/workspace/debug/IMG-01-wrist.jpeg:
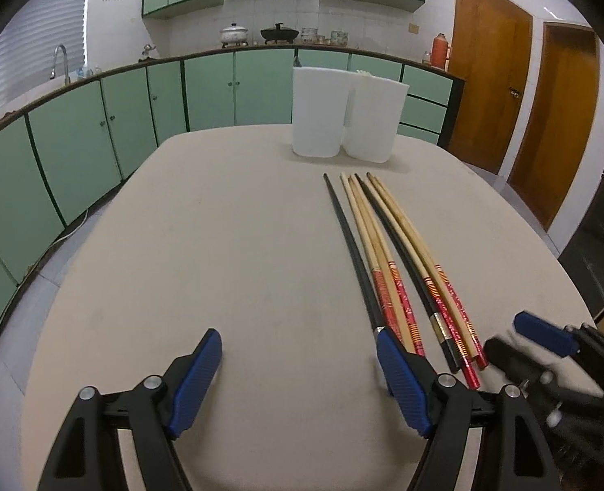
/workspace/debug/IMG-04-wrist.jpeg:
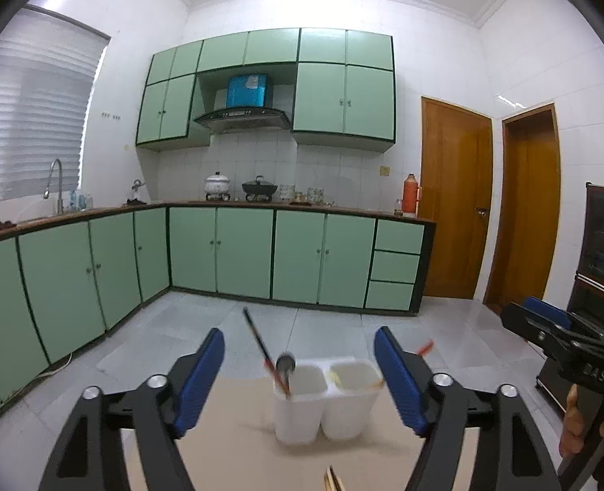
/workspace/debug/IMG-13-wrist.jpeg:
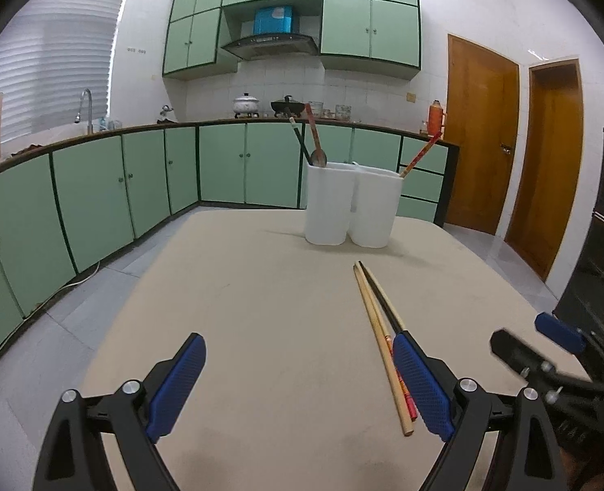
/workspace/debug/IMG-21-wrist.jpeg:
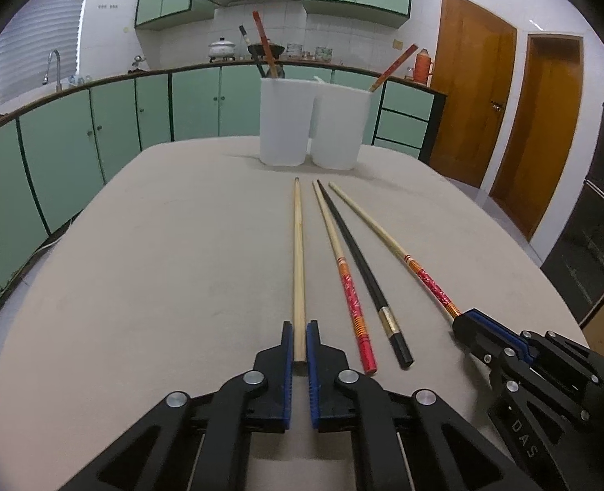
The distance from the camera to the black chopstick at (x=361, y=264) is one hundred eighty-five millimetres.
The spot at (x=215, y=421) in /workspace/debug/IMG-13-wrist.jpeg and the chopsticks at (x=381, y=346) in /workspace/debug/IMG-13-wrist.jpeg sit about one hundred fifty-five millimetres from each other.
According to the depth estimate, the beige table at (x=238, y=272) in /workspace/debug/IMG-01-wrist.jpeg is one hundred sixty-eight millimetres from the camera.
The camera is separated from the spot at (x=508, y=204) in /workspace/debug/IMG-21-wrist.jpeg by one thousand nine hundred four millimetres.
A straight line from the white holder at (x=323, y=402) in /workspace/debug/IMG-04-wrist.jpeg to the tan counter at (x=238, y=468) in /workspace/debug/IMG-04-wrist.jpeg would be one hundred sixty-four millimetres long.
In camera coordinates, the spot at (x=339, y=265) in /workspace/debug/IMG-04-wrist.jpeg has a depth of one thousand eight hundred twenty-three millimetres.
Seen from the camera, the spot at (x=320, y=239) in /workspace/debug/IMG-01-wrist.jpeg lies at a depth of one hundred ninety-eight millimetres.
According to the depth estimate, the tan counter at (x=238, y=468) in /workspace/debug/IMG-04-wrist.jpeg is two hundred thirty-seven millimetres from the camera.
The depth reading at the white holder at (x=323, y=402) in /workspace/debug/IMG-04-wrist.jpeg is two hundred seventy-five millimetres.
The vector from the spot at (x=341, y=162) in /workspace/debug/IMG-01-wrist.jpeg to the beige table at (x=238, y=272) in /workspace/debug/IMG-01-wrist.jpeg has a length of two hundred twenty millimetres.
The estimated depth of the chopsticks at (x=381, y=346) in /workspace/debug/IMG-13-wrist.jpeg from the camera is two hundred eight millimetres.
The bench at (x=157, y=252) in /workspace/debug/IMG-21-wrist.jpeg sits one hundred seventy-five millimetres from the camera.
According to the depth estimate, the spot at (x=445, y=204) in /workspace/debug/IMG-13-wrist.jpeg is one thousand seven hundred thirty-one millimetres from the camera.
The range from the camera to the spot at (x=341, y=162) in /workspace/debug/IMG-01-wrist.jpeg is three hundred eighteen millimetres.
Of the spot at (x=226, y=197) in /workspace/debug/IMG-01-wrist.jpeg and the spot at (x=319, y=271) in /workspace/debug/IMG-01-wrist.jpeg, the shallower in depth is the spot at (x=319, y=271) in /workspace/debug/IMG-01-wrist.jpeg.
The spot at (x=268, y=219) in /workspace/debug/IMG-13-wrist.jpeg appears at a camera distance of four hundred eighty-three millimetres.
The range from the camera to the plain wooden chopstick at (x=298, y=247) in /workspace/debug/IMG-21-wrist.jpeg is one hundred ninety millimetres.
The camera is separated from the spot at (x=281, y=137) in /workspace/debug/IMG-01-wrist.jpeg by three hundred eighty-three millimetres.
